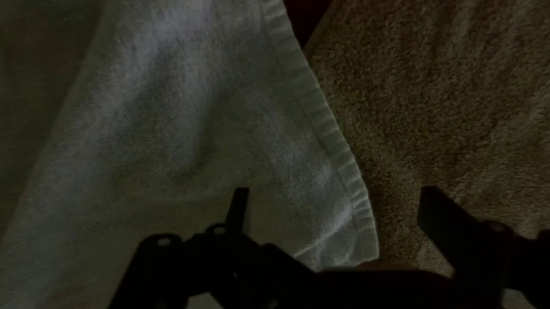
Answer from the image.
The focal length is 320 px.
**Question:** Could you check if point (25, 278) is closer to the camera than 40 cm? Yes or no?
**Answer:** Yes.

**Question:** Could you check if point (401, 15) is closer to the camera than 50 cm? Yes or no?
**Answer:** Yes.

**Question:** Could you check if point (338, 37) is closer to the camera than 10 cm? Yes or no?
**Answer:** No.

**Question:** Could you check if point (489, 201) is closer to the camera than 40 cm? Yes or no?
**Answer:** Yes.

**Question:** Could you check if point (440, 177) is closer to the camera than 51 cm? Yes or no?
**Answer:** Yes.

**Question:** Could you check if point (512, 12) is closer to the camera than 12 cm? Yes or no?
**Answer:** No.

